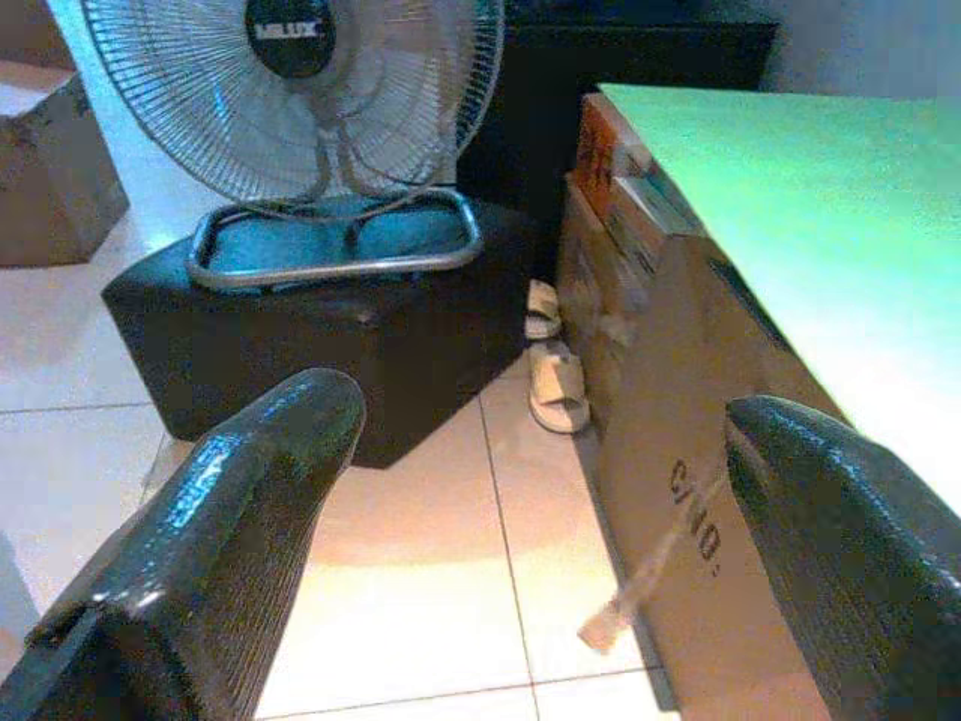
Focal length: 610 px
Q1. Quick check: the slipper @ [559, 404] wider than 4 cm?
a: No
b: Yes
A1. b

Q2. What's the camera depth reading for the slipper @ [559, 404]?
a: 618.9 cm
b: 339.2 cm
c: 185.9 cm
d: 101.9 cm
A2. d

